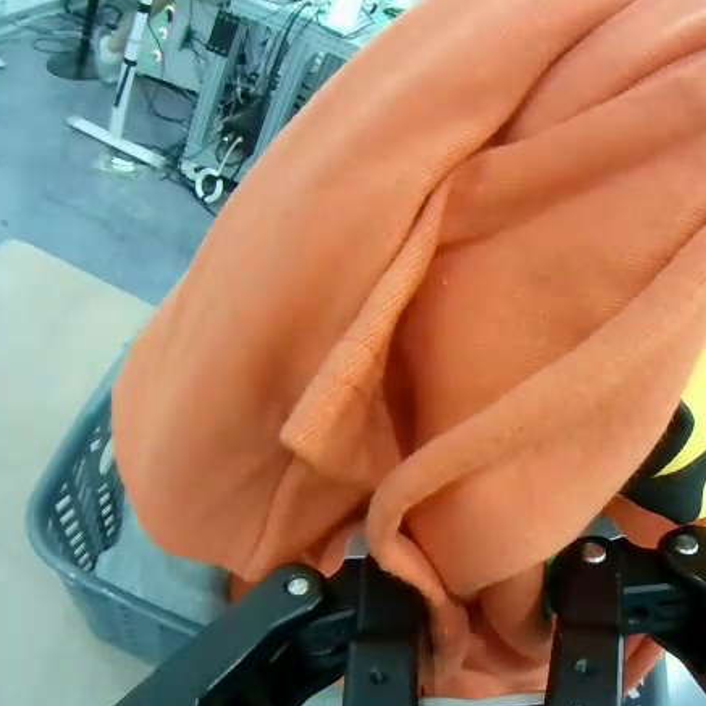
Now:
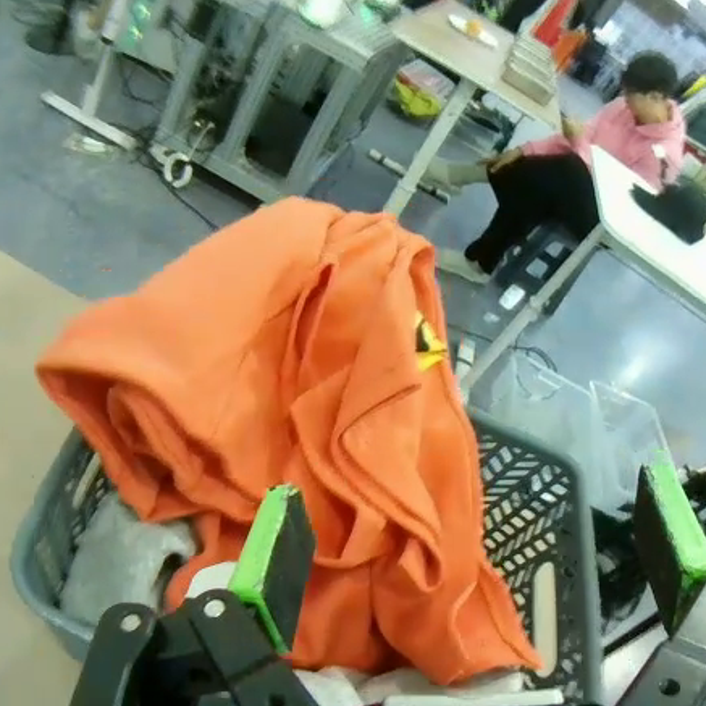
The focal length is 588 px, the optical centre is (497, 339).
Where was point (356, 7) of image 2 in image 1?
[375, 15]
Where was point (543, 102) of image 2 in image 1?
hidden
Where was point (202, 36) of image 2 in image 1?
[224, 51]
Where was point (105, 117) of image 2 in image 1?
[133, 137]
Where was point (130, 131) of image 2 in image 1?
[158, 150]
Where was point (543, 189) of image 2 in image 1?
hidden
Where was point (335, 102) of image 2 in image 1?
hidden
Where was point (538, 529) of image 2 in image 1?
hidden
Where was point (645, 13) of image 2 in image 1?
hidden
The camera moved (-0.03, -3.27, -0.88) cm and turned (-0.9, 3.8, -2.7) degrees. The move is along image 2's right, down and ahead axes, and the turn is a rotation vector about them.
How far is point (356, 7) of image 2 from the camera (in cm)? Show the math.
In image 1: (375, 15)
Lens distortion: too large to triangulate
Estimated depth ≈ 185.5 cm
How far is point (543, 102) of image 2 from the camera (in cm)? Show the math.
In image 1: hidden, so can't triangulate
Estimated depth ≈ 166.3 cm
